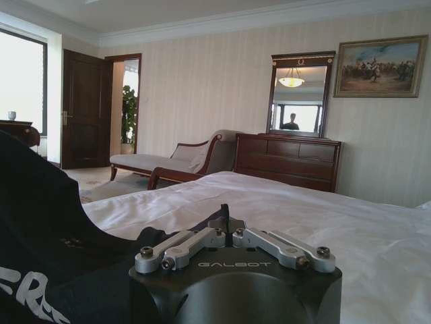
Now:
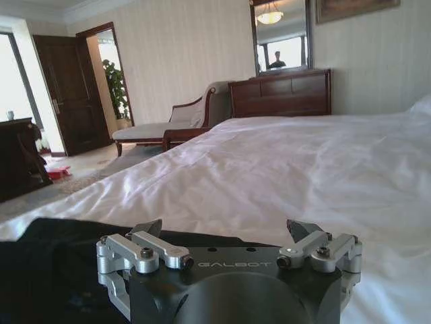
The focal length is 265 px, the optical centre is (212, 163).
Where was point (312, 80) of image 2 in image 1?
[320, 149]
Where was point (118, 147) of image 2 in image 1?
[113, 171]
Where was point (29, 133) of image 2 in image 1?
[24, 138]
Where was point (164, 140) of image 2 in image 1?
[152, 177]
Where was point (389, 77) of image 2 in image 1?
[400, 163]
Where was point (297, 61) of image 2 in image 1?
[311, 128]
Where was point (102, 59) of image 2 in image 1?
[124, 84]
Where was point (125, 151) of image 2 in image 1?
[119, 177]
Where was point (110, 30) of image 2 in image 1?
[137, 60]
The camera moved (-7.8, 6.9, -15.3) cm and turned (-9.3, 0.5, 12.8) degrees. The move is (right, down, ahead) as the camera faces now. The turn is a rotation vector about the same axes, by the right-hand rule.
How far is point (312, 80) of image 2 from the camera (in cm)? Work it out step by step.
In image 1: (320, 149)
Lens distortion: small
Corrected for the turn = (320, 149) rotated by (9.3, -0.5, -12.8) degrees = (310, 81)
Parallax in x = 310 − 312 = -2 px, too small to triangulate
Depth by eye ≈ 278.2 cm
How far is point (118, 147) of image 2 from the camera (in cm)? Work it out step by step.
In image 1: (113, 171)
Lens distortion: small
Corrected for the turn = (113, 171) rotated by (9.3, -0.5, -12.8) degrees = (110, 150)
Parallax in x = 110 − 118 = -8 px, too small to triangulate
Depth by eye ≈ 407.5 cm
